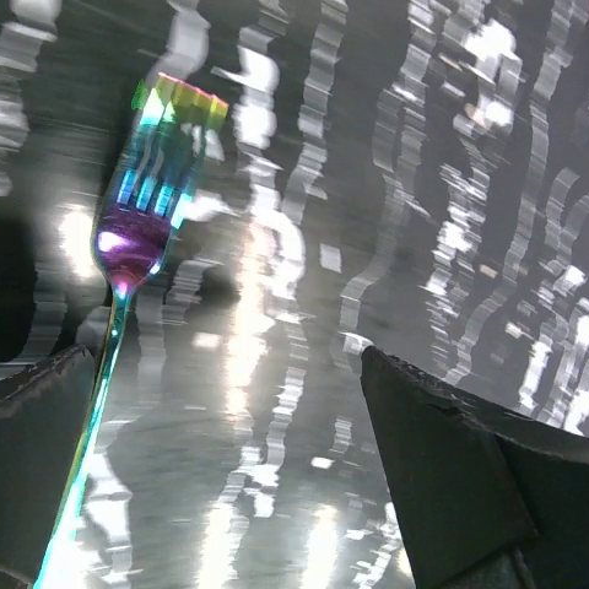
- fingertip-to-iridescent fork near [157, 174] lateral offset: left by 0.8 inches
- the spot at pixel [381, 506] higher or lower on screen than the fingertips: lower
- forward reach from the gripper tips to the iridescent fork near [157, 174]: 1.6 inches
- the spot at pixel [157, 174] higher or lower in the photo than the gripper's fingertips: higher
